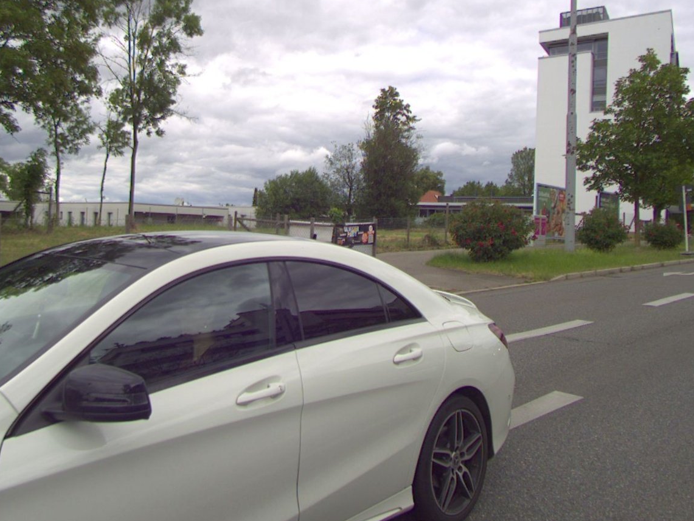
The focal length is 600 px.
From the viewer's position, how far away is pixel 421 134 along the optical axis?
66.3m

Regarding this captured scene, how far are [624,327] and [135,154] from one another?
91.2 ft

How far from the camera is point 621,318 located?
402 inches

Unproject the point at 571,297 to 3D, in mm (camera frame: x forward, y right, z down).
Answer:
(12617, 4259, 668)

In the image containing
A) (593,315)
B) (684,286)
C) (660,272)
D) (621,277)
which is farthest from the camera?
(660,272)

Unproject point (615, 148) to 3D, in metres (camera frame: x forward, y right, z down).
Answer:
(27.92, 11.38, -4.70)

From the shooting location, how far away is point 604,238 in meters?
25.4

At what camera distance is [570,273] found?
17123mm

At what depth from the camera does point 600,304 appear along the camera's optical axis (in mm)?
11752

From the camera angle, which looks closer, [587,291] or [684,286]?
[587,291]

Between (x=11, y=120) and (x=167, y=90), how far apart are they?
379 inches

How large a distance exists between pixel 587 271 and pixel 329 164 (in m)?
44.9

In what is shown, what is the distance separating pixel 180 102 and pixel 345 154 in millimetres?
28010

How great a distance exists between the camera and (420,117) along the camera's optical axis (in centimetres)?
6870

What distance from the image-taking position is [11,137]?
21.9m

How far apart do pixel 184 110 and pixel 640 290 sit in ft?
83.5

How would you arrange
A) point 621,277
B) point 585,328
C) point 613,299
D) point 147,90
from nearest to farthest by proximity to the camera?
point 585,328 → point 613,299 → point 621,277 → point 147,90

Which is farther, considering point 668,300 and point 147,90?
point 147,90

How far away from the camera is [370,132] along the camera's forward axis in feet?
204

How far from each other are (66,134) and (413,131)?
40866mm

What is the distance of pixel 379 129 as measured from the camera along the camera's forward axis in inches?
2342

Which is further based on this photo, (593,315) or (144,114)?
(144,114)

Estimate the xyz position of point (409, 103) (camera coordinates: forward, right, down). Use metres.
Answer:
(64.74, 6.47, -16.00)
